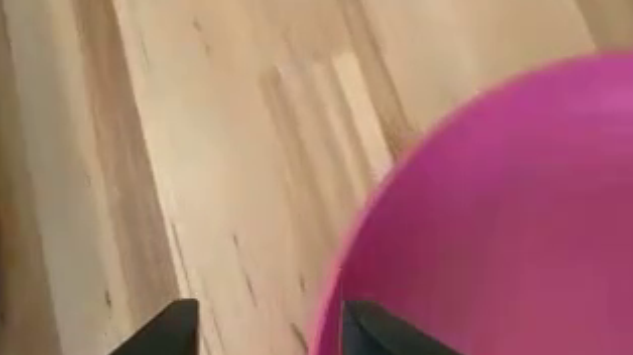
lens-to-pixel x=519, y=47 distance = 27.9 centimetres.
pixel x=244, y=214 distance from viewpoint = 23.9 centimetres.
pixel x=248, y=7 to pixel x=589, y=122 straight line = 13.5 centimetres.
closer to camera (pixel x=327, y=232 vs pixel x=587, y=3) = Pixel x=327, y=232.
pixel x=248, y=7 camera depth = 27.0 centimetres.
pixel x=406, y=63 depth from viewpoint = 27.0 centimetres.
